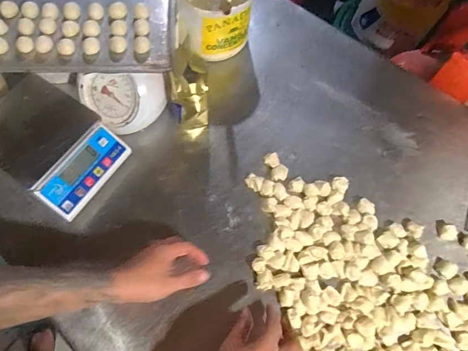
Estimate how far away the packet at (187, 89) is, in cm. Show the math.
Endpoints: (185, 36), (193, 141)
Physical span ≈ 20.4 cm
Apparent span = √((193 − 185)² + (141 − 36)²) = 105 px
Focal length ≈ 350 px
Distance from the camera = focal length × physical span / apparent span = 350 × 20.4 / 105 = 68.0 cm
